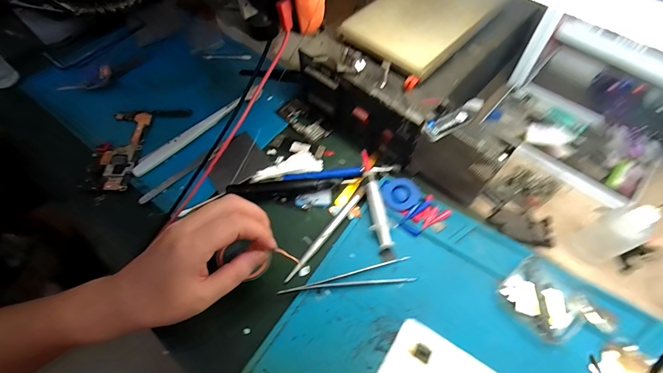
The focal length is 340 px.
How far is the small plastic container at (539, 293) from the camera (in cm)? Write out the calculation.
Edge pixels: (511, 271), (573, 335)
Real size across the line of sight ≈ 7.9 cm
Apparent size = √((573 - 511)² + (335 - 271)²) = 89 px
Distance from the camera = focal length × real size / apparent size = 340 × 7.9 / 89 = 30.2 cm
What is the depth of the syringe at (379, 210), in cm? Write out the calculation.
Edge pixels: (367, 172), (388, 260)
Real size across the line of sight ≈ 9.3 cm
Apparent size = √((388 - 367)² + (260 - 172)²) = 90 px
Distance from the camera = focal length × real size / apparent size = 340 × 9.3 / 90 = 35.1 cm
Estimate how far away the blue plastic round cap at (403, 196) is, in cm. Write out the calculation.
Edge pixels: (381, 193), (421, 193)
Real size across the line of sight ≈ 4.3 cm
Apparent size = 421 - 381 = 40 px
Distance from the camera = focal length × real size / apparent size = 340 × 4.3 / 40 = 36.5 cm
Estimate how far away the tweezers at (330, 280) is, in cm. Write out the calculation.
Edge pixels: (275, 293), (415, 279)
Real size across the line of sight ≈ 13.3 cm
Apparent size = √((415 - 275)² + (293 - 279)²) = 141 px
Distance from the camera = focal length × real size / apparent size = 340 × 13.3 / 141 = 32.1 cm
